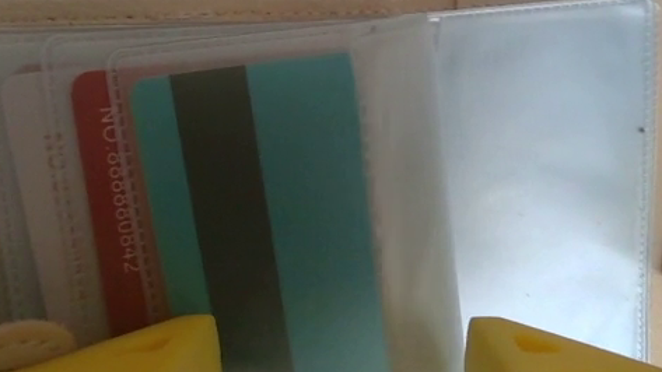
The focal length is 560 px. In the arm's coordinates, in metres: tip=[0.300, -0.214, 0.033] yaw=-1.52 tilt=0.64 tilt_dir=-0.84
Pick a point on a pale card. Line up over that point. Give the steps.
Pale card: pixel (30, 165)
Spot straight below the gripper: (342, 341)
Gap right in the picture ≈ -0.045 m
Gap up in the picture ≈ 0.031 m
Picture right, in the arm's axes = (cos(yaw), sin(yaw)) = (cos(-1.52), sin(-1.52)) = (0.051, -0.999)
Picture up, in the arm's axes = (-sin(yaw), cos(yaw)) = (0.999, 0.051)
Move = gap right · picture right + gap up · picture up = -0.045 · (0.051, -0.999) + 0.031 · (0.999, 0.051) = (0.029, 0.047) m
Target = tip + move = (0.300, -0.214) + (0.029, 0.047) = (0.329, -0.167) m
Distance to move = √(0.029² + 0.047²) = 0.055 m
Lined up before the move (within 0.02 m)? 0.055 ≥ 0.02, so no
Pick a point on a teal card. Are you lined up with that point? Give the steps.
Teal card: pixel (310, 263)
Spot straight below the gripper: (342, 341)
Gap right in the picture ≈ -0.005 m
Gap up in the picture ≈ 0.014 m
Picture right, in the arm's axes = (cos(yaw), sin(yaw)) = (cos(-1.52), sin(-1.52)) = (0.051, -0.999)
Picture up, in the arm's axes = (-sin(yaw), cos(yaw)) = (0.999, 0.051)
Move = gap right · picture right + gap up · picture up = -0.005 · (0.051, -0.999) + 0.014 · (0.999, 0.051) = (0.014, 0.006) m
Target = tip + move = (0.300, -0.214) + (0.014, 0.006) = (0.314, -0.208) m
Distance to move = √(0.014² + 0.006²) = 0.015 m
Lined up (within 0.02 m)? 0.015 < 0.02, so yes
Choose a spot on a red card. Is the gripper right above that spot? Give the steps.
Red card: pixel (100, 207)
Spot straight below the gripper: (342, 341)
Gap right in the picture ≈ -0.036 m
Gap up in the picture ≈ 0.025 m
Picture right, in the arm's axes = (cos(yaw), sin(yaw)) = (cos(-1.52), sin(-1.52)) = (0.051, -0.999)
Picture up, in the arm's axes = (-sin(yaw), cos(yaw)) = (0.999, 0.051)
Move = gap right · picture right + gap up · picture up = -0.036 · (0.051, -0.999) + 0.025 · (0.999, 0.051) = (0.023, 0.037) m
Target = tip + move = (0.300, -0.214) + (0.023, 0.037) = (0.323, -0.177) m
Distance to move = √(0.023² + 0.037²) = 0.044 m
Lined up (within 0.02 m)? 0.044 ≥ 0.02, so no
